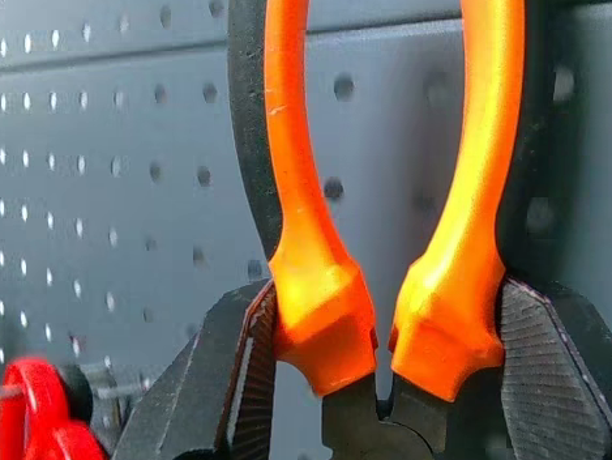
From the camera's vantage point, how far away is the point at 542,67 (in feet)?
0.284

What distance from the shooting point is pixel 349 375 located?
0.292ft

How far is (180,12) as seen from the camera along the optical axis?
166mm

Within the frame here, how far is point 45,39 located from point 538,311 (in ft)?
0.732

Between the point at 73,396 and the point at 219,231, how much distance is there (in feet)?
0.233

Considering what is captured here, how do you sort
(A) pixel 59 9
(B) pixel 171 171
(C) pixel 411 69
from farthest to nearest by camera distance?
1. (A) pixel 59 9
2. (B) pixel 171 171
3. (C) pixel 411 69

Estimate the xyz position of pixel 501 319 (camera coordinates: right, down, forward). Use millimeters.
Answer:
(35, 16, 89)

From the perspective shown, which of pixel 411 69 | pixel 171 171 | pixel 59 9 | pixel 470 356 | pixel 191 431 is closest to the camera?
pixel 191 431

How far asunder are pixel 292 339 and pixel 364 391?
17 millimetres

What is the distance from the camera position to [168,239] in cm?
17.0

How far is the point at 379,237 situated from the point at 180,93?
0.275 ft

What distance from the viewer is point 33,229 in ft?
0.763

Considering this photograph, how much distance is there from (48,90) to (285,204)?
0.179 meters

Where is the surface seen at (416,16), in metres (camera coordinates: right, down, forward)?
(0.025, -0.047, 0.115)

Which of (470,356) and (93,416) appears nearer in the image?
(470,356)

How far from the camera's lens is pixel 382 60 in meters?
0.121

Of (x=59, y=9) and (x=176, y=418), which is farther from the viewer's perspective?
(x=59, y=9)

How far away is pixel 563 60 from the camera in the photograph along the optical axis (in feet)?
0.309

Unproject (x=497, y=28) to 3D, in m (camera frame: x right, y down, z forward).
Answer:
(0.031, -0.032, 0.081)

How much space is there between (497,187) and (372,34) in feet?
0.186

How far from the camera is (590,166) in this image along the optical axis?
9.3cm

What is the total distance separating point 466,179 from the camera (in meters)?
0.084

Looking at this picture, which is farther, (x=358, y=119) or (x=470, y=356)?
(x=358, y=119)
